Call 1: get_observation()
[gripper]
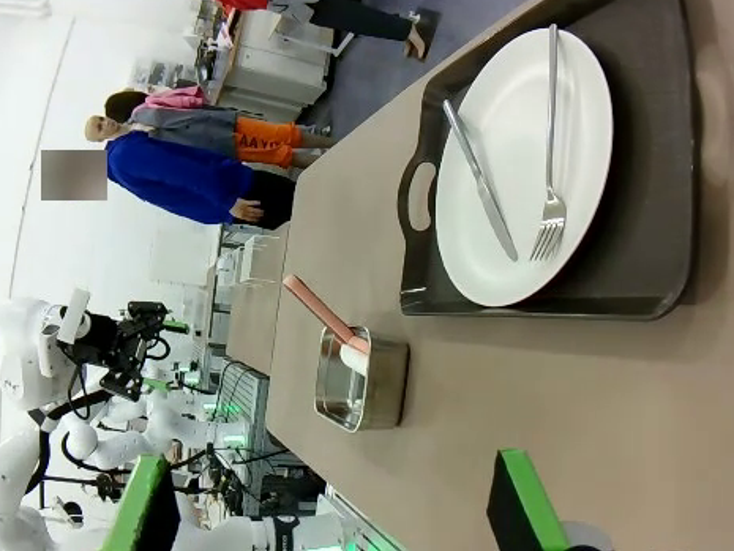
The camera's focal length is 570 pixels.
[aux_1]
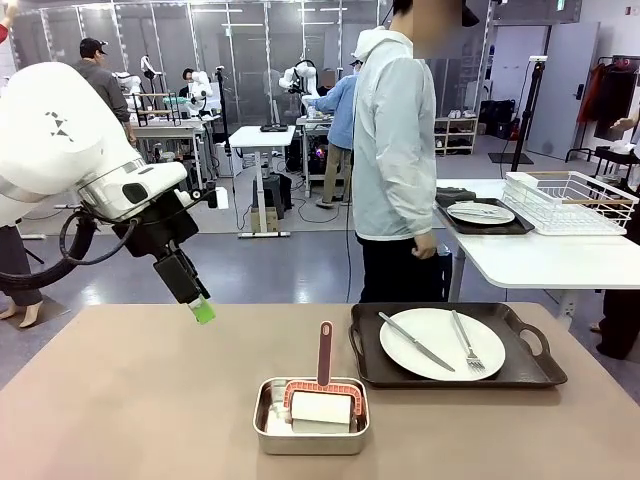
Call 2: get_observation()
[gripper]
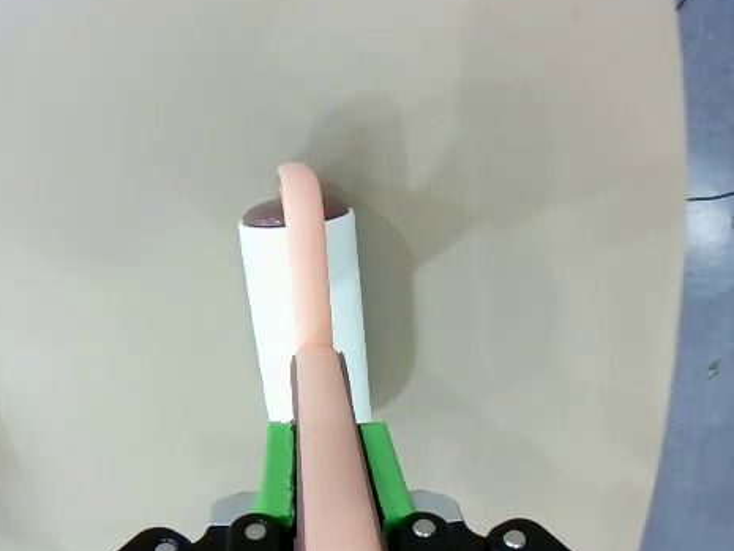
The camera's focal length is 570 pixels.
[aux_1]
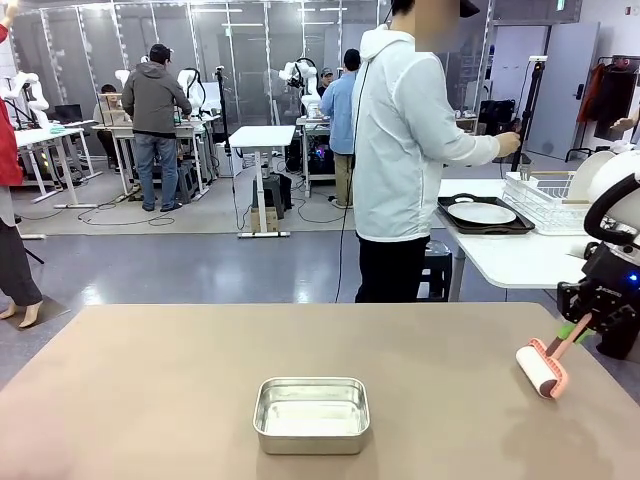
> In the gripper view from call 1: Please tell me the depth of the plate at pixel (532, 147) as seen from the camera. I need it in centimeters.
49.3 centimetres
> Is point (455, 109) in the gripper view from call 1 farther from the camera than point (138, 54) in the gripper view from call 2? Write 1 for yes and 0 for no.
1
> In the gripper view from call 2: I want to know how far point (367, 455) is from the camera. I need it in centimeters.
14.4 centimetres
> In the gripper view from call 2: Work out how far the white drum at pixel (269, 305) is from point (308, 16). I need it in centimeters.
11.9 centimetres
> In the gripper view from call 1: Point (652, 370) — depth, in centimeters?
35.0 centimetres
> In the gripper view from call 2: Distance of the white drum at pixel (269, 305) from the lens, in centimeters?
21.5 centimetres
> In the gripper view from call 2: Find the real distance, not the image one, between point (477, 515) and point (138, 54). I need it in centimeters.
28.7 centimetres
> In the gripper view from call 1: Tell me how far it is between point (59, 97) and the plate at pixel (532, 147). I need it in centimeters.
475.0 centimetres
